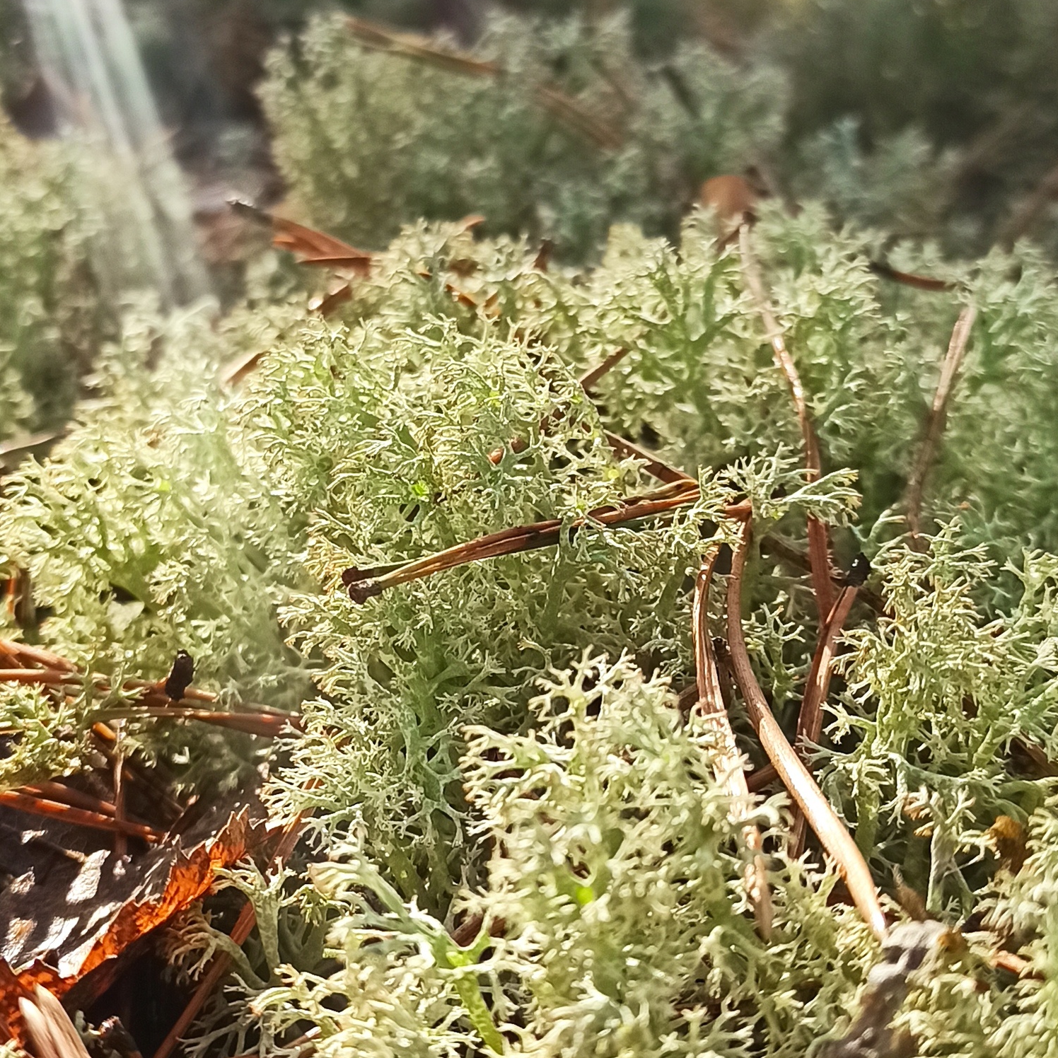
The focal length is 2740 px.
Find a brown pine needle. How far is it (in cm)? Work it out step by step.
Pixel: (795, 764)
Endpoints: (742, 529), (874, 936)
Apparent size = √((874 - 742)² + (936 - 529)²) = 428 px
Actual size ≈ 3.7 cm
Depth = focal length × actual size / apparent size = 2740 × 3.7 / 428 = 23.7 cm
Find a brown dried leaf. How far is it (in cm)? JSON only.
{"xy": [80, 924], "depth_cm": 24.8}
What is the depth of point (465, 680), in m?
0.254
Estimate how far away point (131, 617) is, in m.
0.269
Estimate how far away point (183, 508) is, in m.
0.273
